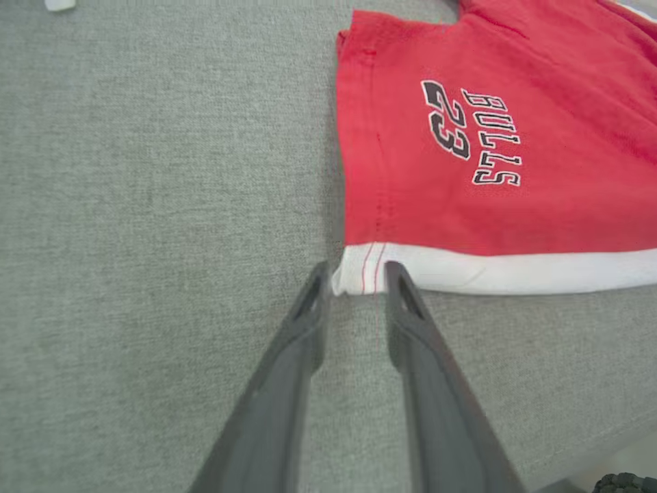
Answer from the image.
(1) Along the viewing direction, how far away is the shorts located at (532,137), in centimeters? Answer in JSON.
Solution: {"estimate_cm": 17.0}
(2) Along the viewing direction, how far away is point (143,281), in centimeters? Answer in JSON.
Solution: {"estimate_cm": 11.6}
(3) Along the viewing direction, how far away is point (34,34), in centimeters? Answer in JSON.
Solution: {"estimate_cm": 13.7}
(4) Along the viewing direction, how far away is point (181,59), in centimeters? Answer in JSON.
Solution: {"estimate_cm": 14.6}
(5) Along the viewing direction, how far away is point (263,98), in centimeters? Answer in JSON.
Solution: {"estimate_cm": 14.7}
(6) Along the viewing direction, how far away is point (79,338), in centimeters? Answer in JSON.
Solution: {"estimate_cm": 10.8}
